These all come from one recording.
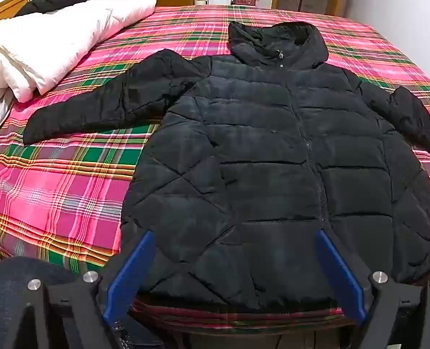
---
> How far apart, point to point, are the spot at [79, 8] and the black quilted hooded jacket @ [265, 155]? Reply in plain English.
Roughly 88.9 centimeters in a straight line.
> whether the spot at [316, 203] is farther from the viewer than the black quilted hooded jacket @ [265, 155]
No.
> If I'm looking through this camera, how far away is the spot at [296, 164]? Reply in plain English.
Depth: 29.2 centimeters.
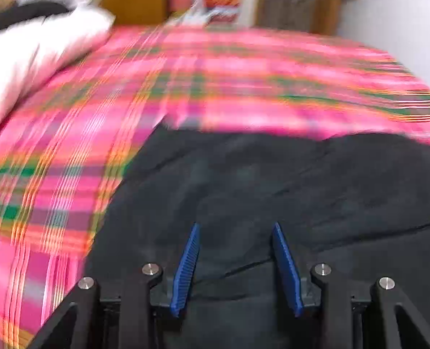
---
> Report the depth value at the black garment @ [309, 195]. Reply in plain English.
Estimated at 14.7 centimeters.
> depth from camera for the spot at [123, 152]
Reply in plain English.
It's roughly 28.5 centimeters from the lens.
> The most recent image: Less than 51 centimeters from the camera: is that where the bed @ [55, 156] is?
Yes.
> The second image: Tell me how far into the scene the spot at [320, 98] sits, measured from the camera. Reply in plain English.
41.8 centimeters from the camera.
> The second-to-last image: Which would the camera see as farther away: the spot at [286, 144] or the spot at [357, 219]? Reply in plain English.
The spot at [286, 144], it's more distant.
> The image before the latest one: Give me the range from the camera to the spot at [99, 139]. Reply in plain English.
Its depth is about 37.4 centimeters.
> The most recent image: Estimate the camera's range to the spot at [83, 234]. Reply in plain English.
20.7 centimeters from the camera.
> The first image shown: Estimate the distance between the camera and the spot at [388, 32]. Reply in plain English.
That's 120.8 centimeters.
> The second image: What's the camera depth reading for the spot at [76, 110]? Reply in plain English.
The camera is 35.7 centimeters from the spot at [76, 110].
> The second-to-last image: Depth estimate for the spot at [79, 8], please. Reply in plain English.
Depth: 54.5 centimeters.
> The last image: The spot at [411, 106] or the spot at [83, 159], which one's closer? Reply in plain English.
The spot at [83, 159], by the look of it.
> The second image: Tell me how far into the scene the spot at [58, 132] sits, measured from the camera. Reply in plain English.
The spot at [58, 132] sits about 31.3 centimeters away.
